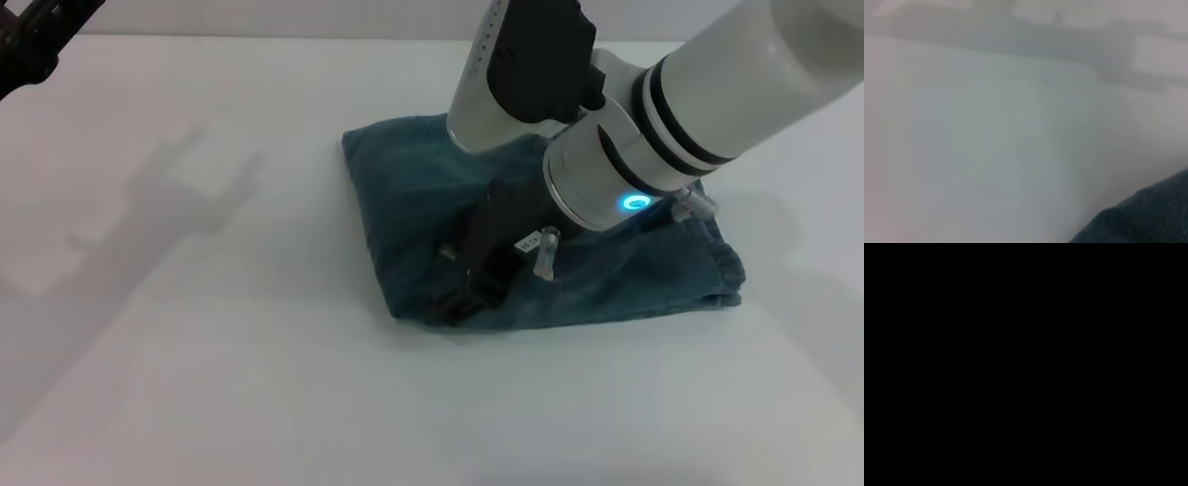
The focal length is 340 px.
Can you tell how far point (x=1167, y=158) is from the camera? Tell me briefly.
Depth: 27.2 cm.

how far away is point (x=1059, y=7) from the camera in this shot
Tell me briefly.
Around 37.7 cm.

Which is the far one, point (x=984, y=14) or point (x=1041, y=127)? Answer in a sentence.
That would be point (x=984, y=14).

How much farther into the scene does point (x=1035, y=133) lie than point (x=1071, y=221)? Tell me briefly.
4.1 cm farther.

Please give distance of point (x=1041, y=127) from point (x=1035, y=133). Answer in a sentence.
The distance is about 0.8 cm.

